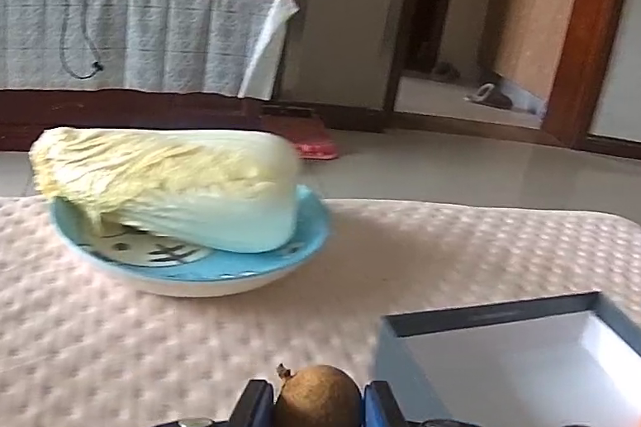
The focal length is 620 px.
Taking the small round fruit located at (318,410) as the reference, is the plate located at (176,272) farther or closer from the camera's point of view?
Farther
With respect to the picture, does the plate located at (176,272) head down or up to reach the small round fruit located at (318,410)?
Down
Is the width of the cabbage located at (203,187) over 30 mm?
Yes
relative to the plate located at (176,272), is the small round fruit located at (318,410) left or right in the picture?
Right
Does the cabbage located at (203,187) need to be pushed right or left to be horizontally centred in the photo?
Right
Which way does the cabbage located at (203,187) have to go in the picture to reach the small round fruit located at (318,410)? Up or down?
Down
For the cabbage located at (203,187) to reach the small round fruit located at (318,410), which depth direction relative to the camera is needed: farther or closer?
Closer
